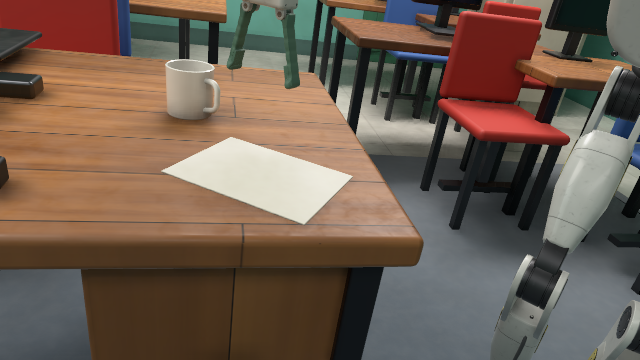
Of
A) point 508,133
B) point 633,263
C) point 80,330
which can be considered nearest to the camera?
point 80,330

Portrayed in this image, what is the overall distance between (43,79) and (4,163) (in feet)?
1.529

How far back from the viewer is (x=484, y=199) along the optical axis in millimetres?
2414

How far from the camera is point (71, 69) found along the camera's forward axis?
3.485 ft

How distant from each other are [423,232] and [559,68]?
98.6cm

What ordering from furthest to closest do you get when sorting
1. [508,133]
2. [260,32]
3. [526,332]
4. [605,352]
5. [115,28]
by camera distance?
[260,32]
[508,133]
[115,28]
[526,332]
[605,352]

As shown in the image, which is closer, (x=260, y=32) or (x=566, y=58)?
(x=566, y=58)

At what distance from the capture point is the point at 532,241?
6.878 feet

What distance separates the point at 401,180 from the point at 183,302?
1943mm

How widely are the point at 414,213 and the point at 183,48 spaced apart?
2373mm

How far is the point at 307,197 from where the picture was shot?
67.1 centimetres

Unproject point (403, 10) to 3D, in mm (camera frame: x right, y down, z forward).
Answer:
(621, -1261, 3431)

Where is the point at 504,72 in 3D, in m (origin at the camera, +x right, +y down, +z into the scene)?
(0.885, -0.516, 2.213)

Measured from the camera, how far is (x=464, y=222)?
216.7 centimetres

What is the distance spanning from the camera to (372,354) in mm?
1377

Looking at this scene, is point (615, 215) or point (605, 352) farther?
point (615, 215)

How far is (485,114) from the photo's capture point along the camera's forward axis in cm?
207.1

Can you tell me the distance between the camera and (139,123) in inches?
32.93

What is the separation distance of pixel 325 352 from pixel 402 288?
38.11 inches

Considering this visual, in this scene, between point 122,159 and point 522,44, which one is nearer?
point 122,159

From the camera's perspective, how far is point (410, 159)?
2761 mm

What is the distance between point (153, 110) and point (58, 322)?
80.9 cm

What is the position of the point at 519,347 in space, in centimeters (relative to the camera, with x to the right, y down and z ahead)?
(45.3, 38.0, 104.6)
